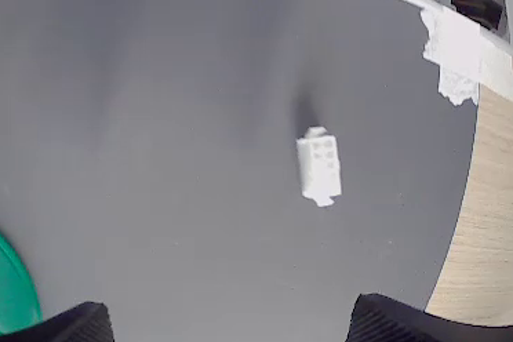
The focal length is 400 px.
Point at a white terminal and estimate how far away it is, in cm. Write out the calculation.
Location: (316, 149)
Endpoints: (314, 127), (324, 206)
Size in pixels = sqrt((324 - 314)**2 + (206 - 127)**2) = 80 px
Real size ~ 3.0 cm
Distance = focal length * real size / size in pixels = 400 * 3.0 / 80 = 15.0 cm
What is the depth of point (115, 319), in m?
0.149
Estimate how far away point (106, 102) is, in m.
0.161
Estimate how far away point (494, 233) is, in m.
0.157
